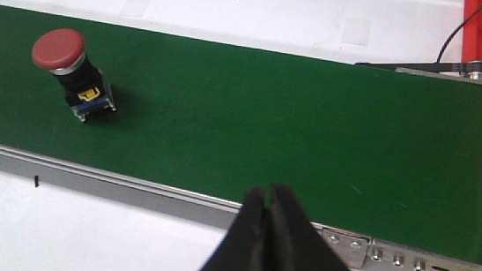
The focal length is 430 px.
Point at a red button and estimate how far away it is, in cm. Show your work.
Pixel: (59, 48)
Endpoints: (33, 48), (84, 48)
Span in pixels = 84 − 33 = 51 px
Real span ≈ 3.6 cm
Distance = focal length × real span ÷ span in pixels = 430 × 3.6 ÷ 51 = 30.4 cm
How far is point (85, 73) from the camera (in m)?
0.331
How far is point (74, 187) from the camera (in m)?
0.408
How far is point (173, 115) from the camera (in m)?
0.364
